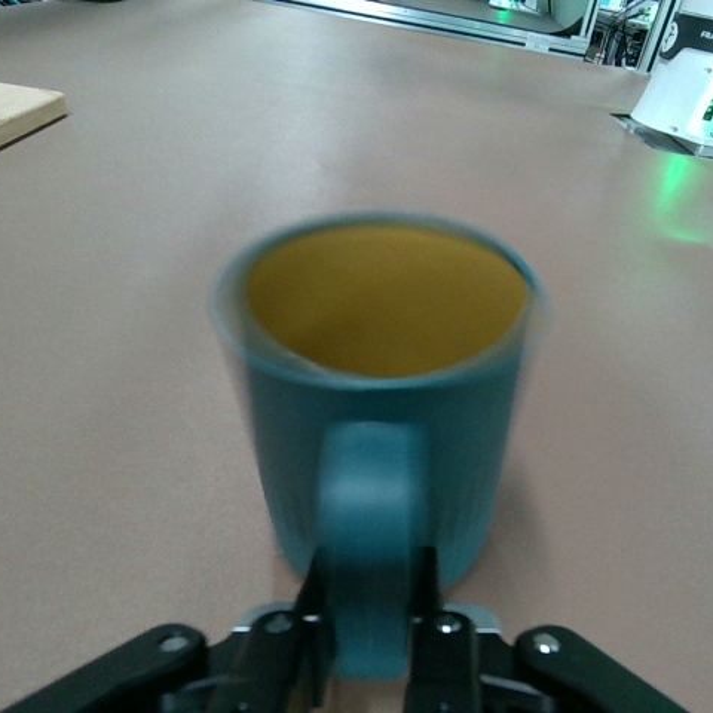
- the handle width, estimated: 0.020 m
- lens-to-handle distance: 0.117 m
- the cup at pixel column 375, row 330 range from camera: 0.190 m
